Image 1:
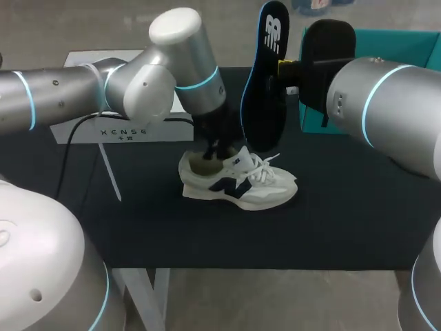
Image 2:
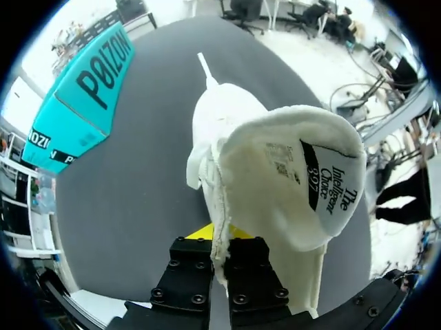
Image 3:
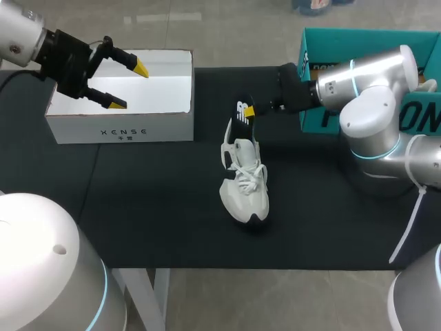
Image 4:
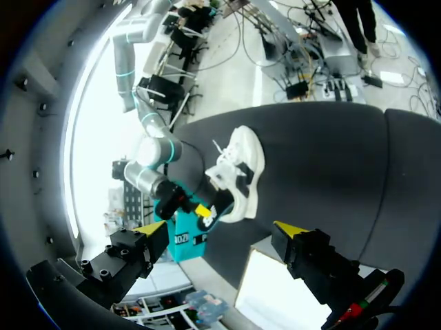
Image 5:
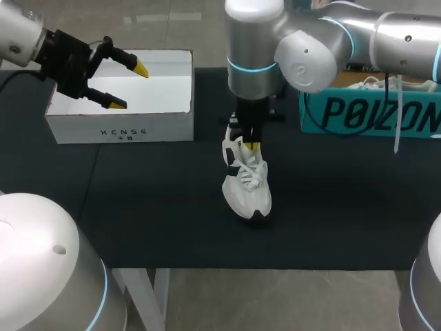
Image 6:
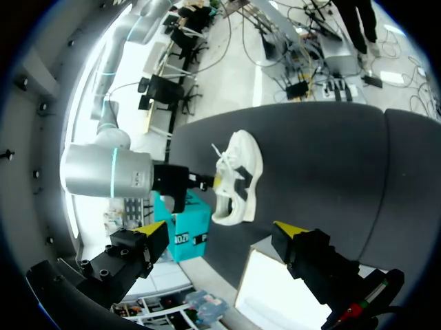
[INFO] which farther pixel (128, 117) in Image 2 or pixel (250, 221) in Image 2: pixel (128, 117) in Image 2
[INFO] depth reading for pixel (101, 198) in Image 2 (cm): 19
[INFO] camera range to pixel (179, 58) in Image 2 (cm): 27
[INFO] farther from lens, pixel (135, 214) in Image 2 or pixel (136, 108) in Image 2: pixel (136, 108) in Image 2
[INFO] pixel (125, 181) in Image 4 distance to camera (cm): 238
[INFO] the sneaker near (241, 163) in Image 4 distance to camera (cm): 40
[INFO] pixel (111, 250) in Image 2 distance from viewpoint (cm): 16
